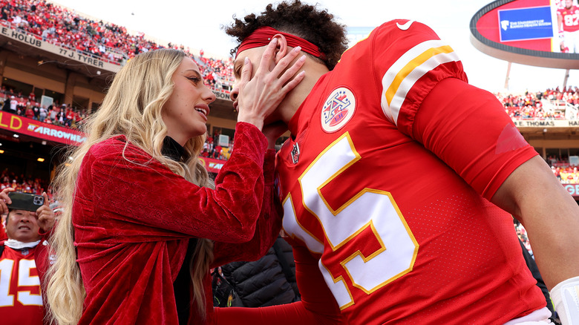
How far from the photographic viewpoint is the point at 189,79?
6.81ft

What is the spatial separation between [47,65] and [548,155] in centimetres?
2882

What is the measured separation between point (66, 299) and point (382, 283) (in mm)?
1201

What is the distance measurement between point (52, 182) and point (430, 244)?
68.8 inches

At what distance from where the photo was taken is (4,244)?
12.4 feet

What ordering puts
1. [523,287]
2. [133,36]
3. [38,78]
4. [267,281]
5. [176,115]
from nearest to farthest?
[523,287] → [176,115] → [267,281] → [38,78] → [133,36]

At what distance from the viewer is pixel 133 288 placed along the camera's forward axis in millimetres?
1442

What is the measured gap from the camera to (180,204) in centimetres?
144

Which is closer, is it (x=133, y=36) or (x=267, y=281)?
(x=267, y=281)

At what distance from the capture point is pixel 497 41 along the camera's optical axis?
26.6m

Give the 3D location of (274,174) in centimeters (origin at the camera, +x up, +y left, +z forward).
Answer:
(-5, 6, 173)

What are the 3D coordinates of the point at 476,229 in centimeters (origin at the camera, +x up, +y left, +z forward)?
(-16, -44, 104)

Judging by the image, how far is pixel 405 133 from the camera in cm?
113

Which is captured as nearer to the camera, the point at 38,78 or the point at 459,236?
the point at 459,236

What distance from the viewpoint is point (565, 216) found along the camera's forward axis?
821mm

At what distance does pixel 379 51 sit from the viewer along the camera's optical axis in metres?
1.18

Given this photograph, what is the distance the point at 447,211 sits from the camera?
41.7 inches

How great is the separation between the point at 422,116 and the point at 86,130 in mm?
1595

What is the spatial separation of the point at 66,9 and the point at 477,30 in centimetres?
2408

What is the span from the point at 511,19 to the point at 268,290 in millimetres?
29193

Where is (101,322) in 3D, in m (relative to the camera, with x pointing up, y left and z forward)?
(-0.53, 0.62, 1.44)

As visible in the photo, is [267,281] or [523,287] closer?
[523,287]

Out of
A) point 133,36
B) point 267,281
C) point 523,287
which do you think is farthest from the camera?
point 133,36
